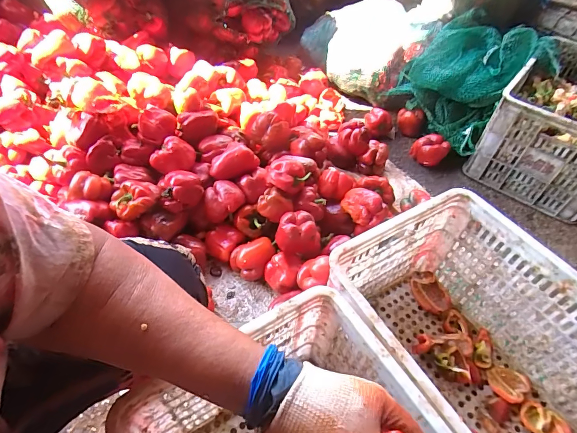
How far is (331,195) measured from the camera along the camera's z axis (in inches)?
37.73

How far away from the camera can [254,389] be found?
0.275 metres

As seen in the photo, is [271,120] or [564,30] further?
[564,30]

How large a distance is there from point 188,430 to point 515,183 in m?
1.084

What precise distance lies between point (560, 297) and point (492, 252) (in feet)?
0.421

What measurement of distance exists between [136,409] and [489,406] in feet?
2.143

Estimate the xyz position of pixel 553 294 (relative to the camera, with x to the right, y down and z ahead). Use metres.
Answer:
(0.466, 0.136, 0.657)

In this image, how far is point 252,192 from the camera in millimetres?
902

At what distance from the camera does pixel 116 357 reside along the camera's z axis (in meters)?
0.298

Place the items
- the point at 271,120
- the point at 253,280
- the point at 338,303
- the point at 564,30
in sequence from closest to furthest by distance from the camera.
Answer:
the point at 338,303, the point at 253,280, the point at 271,120, the point at 564,30

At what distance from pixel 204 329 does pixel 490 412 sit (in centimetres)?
69.1

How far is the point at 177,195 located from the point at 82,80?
427 millimetres

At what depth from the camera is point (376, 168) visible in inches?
43.96

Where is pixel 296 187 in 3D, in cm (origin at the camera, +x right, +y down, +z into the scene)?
(1.8, -7.4, 89.4)

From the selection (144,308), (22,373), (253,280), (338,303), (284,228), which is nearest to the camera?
(144,308)

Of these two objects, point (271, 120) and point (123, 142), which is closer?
point (123, 142)

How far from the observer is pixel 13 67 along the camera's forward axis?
91.6cm

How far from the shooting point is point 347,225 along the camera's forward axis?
934 mm

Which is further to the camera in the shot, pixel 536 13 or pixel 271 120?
pixel 536 13

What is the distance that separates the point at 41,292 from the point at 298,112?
1041 mm

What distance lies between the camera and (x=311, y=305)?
0.575m

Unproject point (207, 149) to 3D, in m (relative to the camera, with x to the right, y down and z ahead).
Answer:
(-0.225, -0.184, 0.968)

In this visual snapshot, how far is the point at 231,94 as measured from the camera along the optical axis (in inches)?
42.48
